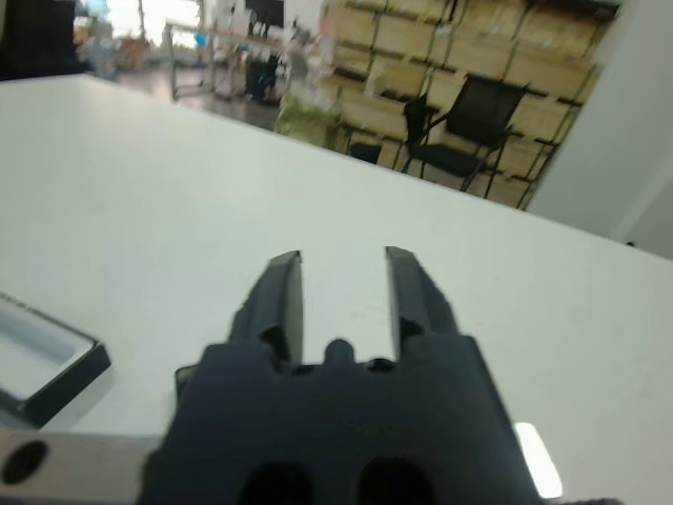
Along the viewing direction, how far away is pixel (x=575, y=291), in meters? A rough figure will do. I'd estimate 0.39 m.
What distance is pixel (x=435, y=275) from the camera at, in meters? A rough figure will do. I'd say 0.35 m.
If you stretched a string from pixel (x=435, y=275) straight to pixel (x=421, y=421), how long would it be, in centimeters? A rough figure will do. Best guess: 32 cm.
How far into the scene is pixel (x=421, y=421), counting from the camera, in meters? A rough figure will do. About 0.05 m from the camera.
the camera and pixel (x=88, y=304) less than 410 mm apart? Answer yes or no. Yes
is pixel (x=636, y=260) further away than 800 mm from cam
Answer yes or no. No
